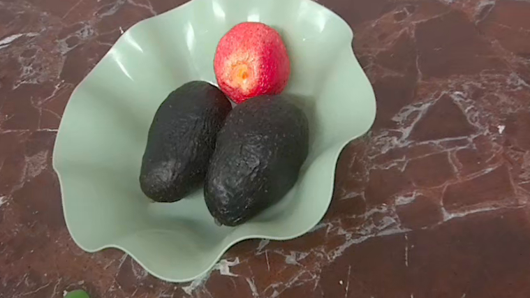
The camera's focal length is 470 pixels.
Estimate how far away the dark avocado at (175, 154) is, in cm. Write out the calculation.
Physical size ≈ 8.8 cm
Opposite edges: (158, 201), (204, 81)
Size in pixels = √((204 − 158)² + (201 − 81)²) = 129 px
Depth = focal length × physical size / size in pixels = 470 × 8.8 / 129 = 32.1 cm
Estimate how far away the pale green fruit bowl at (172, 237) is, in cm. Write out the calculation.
Physical size ≈ 21.6 cm
Opposite edges: (62, 192), (361, 69)
Size in pixels = √((361 − 62)² + (192 − 69)²) = 323 px
Depth = focal length × physical size / size in pixels = 470 × 21.6 / 323 = 31.4 cm
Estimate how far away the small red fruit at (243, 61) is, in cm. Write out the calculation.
Physical size ≈ 5.4 cm
Opposite edges: (214, 69), (286, 51)
Size in pixels = √((286 − 214)² + (69 − 51)²) = 74 px
Depth = focal length × physical size / size in pixels = 470 × 5.4 / 74 = 34.3 cm
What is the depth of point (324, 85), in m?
0.34
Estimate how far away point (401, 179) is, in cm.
32.8
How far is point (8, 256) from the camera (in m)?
0.38
